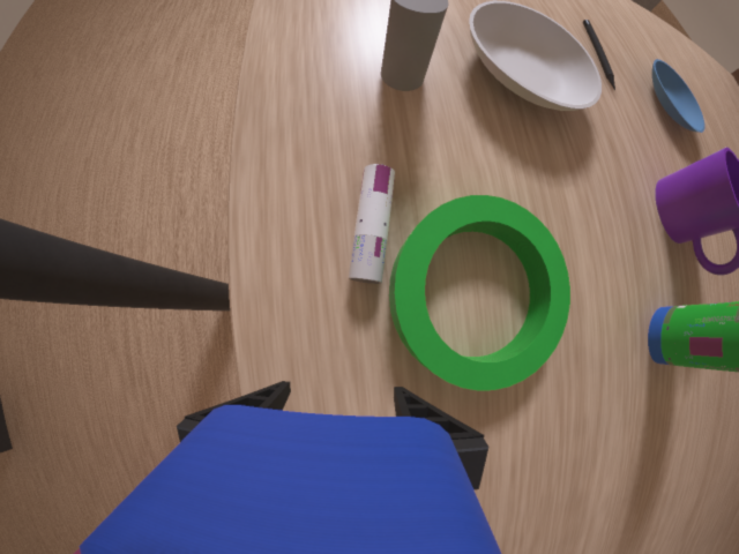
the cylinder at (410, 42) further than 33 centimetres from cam no
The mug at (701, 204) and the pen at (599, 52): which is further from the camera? the pen
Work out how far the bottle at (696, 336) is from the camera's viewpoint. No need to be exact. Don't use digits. fourteen centimetres
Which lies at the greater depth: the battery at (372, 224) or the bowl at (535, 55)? the bowl
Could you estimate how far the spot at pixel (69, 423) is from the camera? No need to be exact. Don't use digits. ninety-four centimetres
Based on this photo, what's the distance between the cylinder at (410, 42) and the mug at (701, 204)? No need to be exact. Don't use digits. twenty-six centimetres
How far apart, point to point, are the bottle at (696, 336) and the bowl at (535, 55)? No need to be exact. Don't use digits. twenty-six centimetres
